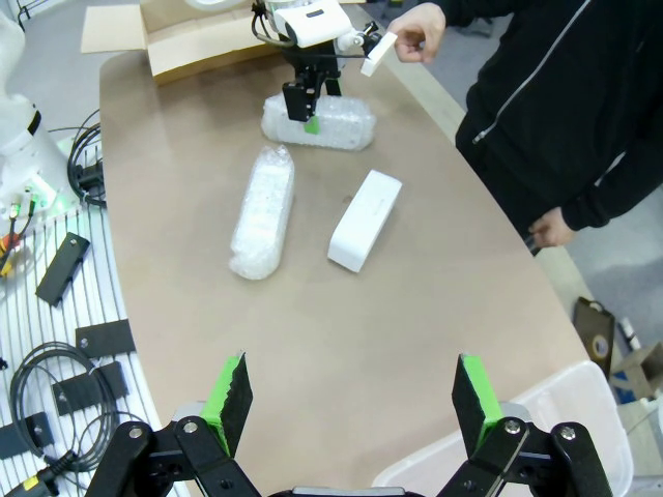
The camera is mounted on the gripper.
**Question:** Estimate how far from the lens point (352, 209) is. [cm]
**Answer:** about 47cm

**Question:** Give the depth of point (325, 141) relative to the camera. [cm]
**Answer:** about 59cm

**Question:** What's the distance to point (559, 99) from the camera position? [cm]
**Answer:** about 51cm

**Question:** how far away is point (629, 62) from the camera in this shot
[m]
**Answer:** about 0.38m

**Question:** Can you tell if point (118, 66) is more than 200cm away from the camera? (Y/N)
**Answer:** N

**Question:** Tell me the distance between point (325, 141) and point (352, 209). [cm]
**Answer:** about 18cm

